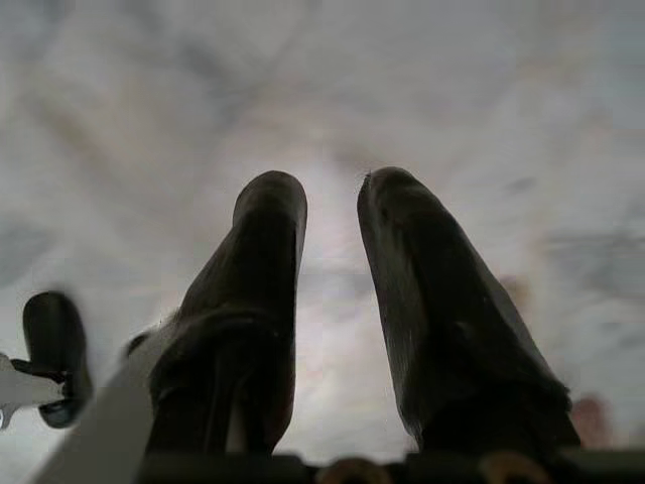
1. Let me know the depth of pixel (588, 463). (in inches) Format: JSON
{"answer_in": 3}
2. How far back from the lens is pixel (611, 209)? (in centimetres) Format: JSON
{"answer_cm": 83}
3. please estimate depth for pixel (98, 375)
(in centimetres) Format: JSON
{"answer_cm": 68}
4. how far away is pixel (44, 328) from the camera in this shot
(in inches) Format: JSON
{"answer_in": 25}
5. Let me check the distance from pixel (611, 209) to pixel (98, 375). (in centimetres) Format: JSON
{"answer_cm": 101}
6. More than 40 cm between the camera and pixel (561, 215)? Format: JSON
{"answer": true}
